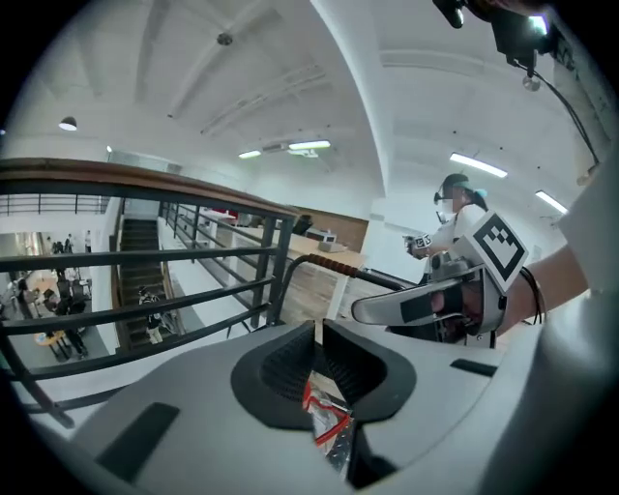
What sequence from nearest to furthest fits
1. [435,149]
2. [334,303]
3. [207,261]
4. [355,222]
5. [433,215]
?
[334,303] → [207,261] → [435,149] → [433,215] → [355,222]

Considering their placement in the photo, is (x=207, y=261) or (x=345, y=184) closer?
(x=207, y=261)

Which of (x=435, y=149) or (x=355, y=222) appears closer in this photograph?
(x=435, y=149)

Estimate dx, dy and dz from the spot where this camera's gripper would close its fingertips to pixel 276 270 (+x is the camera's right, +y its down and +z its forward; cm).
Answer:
(-23.3, 6.9, 71.5)

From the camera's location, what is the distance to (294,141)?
3838mm

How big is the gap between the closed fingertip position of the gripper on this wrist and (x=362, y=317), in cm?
4.7

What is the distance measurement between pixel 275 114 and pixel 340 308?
4462mm

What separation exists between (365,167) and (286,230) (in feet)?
14.065

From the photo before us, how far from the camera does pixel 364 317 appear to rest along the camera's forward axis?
133 mm

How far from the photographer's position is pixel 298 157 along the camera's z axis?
4940mm

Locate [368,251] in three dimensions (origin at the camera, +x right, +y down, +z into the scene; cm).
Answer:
(148.8, 7.8, 403.0)

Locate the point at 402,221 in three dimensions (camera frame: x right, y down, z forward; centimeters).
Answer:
(233.7, -73.0, 357.5)

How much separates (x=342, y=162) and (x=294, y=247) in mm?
4339

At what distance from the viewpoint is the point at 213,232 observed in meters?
2.141

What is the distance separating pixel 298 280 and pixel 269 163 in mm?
5571

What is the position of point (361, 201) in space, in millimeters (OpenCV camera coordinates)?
(1354, -1407, 4135)

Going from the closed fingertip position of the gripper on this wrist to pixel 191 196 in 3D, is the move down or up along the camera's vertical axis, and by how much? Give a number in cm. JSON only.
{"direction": "up", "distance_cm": 20.9}

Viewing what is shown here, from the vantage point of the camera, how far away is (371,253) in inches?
156.89

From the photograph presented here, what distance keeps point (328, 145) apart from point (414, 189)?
2494mm

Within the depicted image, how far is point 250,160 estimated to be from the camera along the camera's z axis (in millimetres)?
5734

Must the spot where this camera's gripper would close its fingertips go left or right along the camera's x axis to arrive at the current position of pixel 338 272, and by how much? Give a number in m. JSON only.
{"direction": "right", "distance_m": 0.077}

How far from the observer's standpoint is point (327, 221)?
4.700 m

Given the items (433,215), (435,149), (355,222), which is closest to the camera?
(435,149)

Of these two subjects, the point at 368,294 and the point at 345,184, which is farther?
the point at 345,184

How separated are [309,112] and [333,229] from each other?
325.6 cm

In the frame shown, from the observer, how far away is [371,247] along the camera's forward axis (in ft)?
13.045

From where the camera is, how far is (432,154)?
254.4 cm
